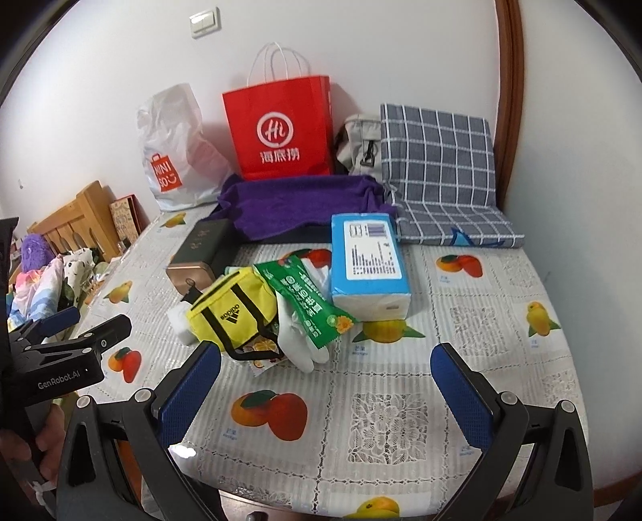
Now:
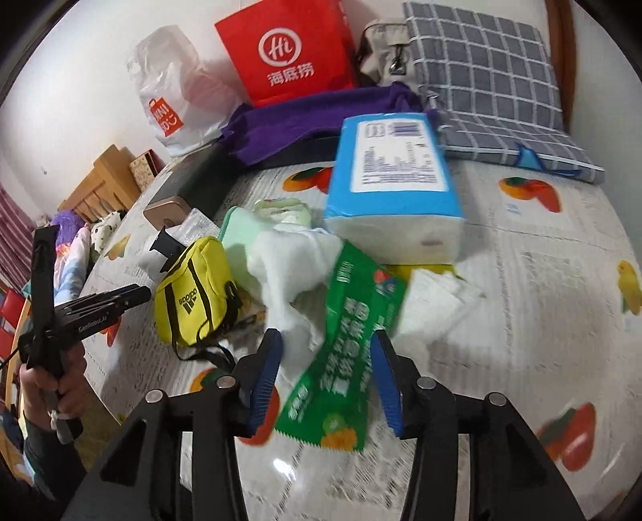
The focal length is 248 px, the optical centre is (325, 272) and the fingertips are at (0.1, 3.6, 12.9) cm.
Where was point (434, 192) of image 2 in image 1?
[395, 280]
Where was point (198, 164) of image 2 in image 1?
[215, 237]
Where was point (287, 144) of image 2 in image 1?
[285, 229]
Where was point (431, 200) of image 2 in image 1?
[393, 285]
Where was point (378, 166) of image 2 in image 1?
[361, 261]
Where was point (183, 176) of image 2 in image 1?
[203, 245]
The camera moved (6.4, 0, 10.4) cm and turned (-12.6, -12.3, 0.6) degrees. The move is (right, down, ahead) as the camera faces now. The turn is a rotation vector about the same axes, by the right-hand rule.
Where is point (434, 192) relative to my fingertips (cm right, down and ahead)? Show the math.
Match in image 1: (395, 280)
Lens distortion: too large to triangulate
Depth ≈ 14.1 cm
Right of the camera ≈ 6.9 cm
Down from the camera ≈ -5.1 cm
From the fingertips = (right, down, depth) - fingertips = (6.9, -5.1, 14.1) - (0.1, 3.6, 12.9) = (6.8, -8.7, 1.2) cm
Between the fingers? no
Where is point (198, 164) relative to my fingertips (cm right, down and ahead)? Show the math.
Match in image 1: (215, 237)
Lens distortion: too large to triangulate
Depth ≈ 25.8 cm
Right of the camera ≈ -15.8 cm
Down from the camera ≈ -13.4 cm
From the fingertips = (right, down, depth) - fingertips = (-15.8, -13.4, 25.8) - (0.1, 3.6, 12.9) = (-15.9, -17.0, 12.9) cm
Between the fingers? no
